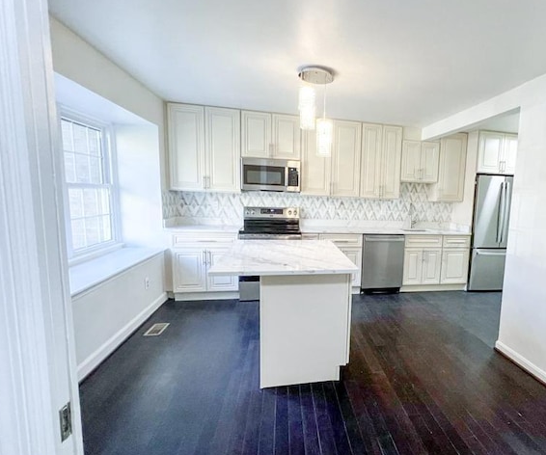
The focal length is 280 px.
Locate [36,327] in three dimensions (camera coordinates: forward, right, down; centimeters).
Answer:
(46, -40, 17)

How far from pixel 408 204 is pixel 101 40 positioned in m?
4.26

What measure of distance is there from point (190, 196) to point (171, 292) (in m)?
1.32

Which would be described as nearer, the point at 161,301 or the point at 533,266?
the point at 533,266

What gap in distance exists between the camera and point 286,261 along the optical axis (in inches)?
74.9

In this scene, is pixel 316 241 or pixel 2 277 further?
pixel 316 241

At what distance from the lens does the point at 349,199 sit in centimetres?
424

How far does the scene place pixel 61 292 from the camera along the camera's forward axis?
521mm

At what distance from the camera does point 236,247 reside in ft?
7.70

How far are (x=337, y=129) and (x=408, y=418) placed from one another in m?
3.33

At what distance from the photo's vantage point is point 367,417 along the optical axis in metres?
1.70

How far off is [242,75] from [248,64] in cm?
24

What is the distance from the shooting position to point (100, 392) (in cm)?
188

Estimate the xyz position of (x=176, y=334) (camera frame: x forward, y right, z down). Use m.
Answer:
(2.66, -0.93, 1.04)

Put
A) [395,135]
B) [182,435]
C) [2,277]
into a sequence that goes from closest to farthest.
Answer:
[2,277] < [182,435] < [395,135]

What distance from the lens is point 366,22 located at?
67.1 inches

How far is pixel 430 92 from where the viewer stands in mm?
2735

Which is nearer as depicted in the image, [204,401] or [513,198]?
[204,401]

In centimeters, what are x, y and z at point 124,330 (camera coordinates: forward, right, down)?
(254, -136, 95)

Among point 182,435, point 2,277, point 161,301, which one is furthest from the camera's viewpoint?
point 161,301

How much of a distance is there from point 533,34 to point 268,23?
164cm

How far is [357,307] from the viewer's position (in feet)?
11.2

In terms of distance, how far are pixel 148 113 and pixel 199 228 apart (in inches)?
55.4
